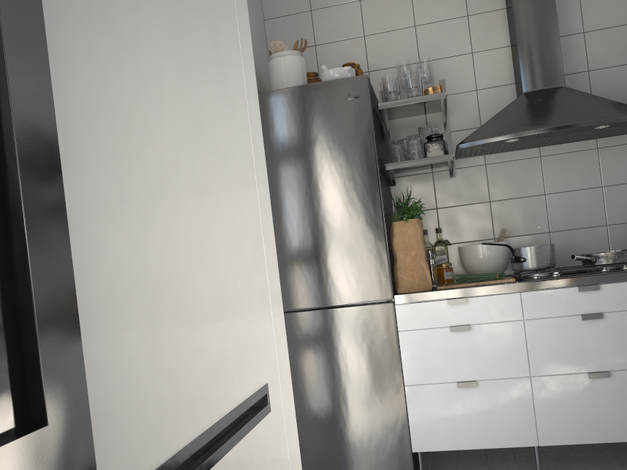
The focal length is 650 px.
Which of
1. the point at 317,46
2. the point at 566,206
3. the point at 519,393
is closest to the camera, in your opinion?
the point at 519,393

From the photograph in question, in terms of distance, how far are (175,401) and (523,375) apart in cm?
230

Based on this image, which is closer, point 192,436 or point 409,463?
point 192,436

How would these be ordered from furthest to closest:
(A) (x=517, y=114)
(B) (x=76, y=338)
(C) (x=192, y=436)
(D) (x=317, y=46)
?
(D) (x=317, y=46)
(A) (x=517, y=114)
(C) (x=192, y=436)
(B) (x=76, y=338)

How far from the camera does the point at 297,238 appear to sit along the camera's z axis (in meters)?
2.87

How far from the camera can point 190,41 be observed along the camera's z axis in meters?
0.86

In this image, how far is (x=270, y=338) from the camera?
1055 mm

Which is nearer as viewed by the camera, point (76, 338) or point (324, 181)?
point (76, 338)

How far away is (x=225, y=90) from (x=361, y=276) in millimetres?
1898

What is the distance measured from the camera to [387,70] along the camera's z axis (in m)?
3.48

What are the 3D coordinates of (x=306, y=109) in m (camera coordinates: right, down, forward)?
(-0.03, -0.55, 2.87)

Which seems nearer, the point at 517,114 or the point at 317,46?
the point at 517,114

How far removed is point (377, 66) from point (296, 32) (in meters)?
0.48

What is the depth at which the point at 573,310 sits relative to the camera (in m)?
2.66

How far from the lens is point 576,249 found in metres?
3.28

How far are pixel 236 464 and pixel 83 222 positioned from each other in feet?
1.40

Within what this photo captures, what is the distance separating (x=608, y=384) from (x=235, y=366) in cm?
223

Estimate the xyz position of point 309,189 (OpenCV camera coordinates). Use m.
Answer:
(-0.02, -0.20, 2.86)

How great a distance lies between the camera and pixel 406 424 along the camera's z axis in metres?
2.78

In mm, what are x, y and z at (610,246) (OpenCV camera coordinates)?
(1468, 58, 3254)

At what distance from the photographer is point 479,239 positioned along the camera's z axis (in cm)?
337

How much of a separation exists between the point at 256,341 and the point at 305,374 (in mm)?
1925

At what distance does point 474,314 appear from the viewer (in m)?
2.74
